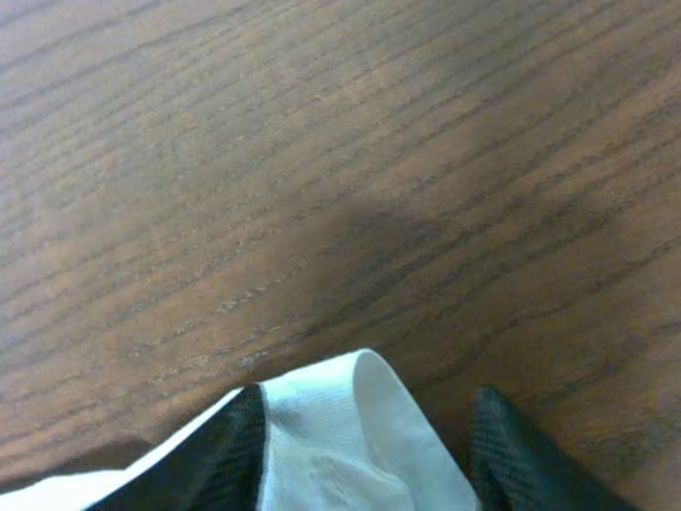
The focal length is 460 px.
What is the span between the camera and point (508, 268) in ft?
0.34

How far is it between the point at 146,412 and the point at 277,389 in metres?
0.04

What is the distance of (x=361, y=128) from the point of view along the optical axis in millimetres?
123

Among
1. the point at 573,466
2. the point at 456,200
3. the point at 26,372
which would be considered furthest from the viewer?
the point at 26,372

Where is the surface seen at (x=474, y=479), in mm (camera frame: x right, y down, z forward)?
(28, 46, 93)

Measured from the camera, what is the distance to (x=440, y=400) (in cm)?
10.0

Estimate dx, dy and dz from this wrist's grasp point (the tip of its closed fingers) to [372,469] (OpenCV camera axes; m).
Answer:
(0.000, 0.008, -0.003)

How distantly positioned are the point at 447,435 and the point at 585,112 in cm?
8.2

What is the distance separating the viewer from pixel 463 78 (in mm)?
118

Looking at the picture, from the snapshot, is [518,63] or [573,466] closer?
[573,466]

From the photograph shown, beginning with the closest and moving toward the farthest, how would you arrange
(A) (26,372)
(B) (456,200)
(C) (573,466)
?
(C) (573,466)
(B) (456,200)
(A) (26,372)

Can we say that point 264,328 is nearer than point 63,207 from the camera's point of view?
Yes

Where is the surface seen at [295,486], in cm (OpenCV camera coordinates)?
(-0.9, 4.8, 9.6)

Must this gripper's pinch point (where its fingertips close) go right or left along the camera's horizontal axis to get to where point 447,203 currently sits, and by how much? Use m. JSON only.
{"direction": "right", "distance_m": 0.020}

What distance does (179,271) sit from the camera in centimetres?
12.8

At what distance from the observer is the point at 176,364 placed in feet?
0.40

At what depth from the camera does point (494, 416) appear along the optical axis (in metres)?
0.08

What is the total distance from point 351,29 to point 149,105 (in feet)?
0.22

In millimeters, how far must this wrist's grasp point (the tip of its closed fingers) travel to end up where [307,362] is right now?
23

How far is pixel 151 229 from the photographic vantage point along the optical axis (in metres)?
0.13

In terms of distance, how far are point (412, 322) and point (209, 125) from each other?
0.273 ft

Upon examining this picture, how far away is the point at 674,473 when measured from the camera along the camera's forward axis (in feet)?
0.28

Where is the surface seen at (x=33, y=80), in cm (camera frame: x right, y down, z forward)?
(-10.6, -6.1, 16.4)

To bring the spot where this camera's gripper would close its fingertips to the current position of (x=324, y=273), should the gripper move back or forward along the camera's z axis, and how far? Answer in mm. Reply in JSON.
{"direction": "forward", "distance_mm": 21}

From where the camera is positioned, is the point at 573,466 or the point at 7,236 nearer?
the point at 573,466

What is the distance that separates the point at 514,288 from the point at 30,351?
0.13 metres

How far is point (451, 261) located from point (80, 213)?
0.366 ft
